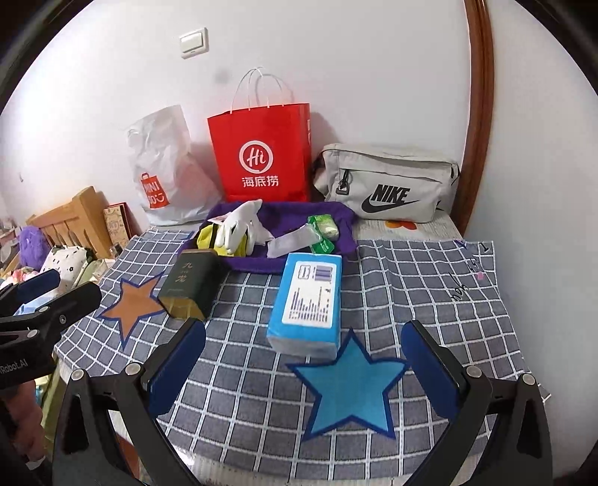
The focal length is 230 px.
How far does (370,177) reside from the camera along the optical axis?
1.621ft

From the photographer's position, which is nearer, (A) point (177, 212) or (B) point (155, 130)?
(B) point (155, 130)

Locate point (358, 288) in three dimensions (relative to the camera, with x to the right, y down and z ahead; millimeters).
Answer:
(96, 60, 393)

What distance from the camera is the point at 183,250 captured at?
15.90 inches

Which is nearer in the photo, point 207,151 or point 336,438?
point 336,438

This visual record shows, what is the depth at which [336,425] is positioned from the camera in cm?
21.8

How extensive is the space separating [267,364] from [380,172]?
0.455m

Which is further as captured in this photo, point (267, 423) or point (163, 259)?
point (163, 259)

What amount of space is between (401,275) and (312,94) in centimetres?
49.4

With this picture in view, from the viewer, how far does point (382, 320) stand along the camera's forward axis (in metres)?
0.328

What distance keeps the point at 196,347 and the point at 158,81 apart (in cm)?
78.9

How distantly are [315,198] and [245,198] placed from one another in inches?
7.49

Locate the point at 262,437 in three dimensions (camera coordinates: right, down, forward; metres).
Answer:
(-0.050, 0.224, 0.212)

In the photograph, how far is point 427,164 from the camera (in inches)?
18.67

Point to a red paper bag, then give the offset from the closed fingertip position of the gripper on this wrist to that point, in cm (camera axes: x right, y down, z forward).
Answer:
(263, 157), offset (-9.6, -26.4, 37.5)

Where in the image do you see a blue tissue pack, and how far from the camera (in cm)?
(307,303), 30.4 cm

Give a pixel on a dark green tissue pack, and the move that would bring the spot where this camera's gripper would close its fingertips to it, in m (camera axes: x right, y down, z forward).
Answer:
[189, 286], offset (-0.181, 0.015, 0.200)

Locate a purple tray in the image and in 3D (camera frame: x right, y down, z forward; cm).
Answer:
(336, 215), at (7.6, -9.0, 52.4)

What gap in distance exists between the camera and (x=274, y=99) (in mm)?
511

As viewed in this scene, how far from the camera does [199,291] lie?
33.4 centimetres

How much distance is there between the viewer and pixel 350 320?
0.342 metres

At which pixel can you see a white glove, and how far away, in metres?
(239, 221), 0.436 metres

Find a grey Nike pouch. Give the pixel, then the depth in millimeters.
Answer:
(388, 183), 491 millimeters
